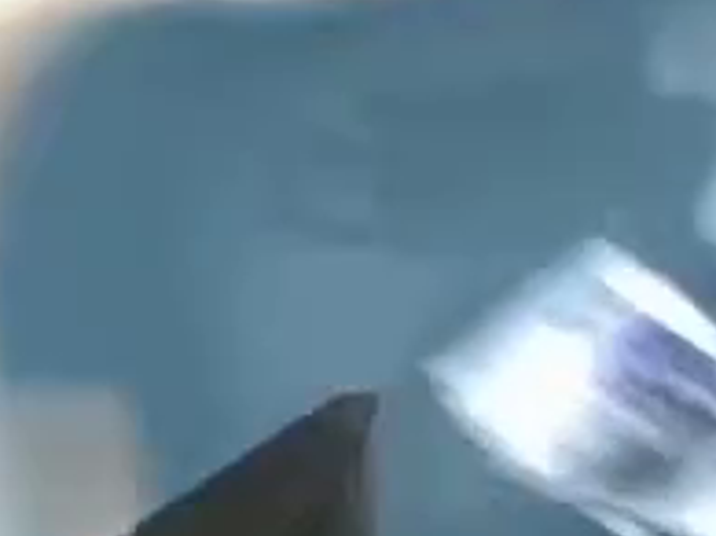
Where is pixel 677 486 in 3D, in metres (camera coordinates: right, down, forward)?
(0.057, 0.039, 0.207)

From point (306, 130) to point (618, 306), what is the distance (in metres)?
0.062

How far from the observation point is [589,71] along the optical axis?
7.71 inches

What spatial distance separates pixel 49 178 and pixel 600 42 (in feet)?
0.320

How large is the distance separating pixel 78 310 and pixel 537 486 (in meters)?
0.087

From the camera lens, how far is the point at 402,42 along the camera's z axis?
19.7 centimetres

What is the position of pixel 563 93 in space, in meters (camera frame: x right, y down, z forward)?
(0.035, -0.030, 0.197)

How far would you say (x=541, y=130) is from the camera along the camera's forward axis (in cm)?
19.9

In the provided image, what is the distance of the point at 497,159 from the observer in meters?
0.200

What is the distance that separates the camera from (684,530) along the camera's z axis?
0.209 meters

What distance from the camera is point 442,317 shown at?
207mm

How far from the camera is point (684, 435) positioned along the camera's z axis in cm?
20.4

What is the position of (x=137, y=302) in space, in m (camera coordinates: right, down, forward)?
(-0.038, 0.006, 0.212)

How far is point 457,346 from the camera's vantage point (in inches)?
8.18

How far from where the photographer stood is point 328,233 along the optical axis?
20.6cm

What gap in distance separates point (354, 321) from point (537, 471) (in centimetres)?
4.2
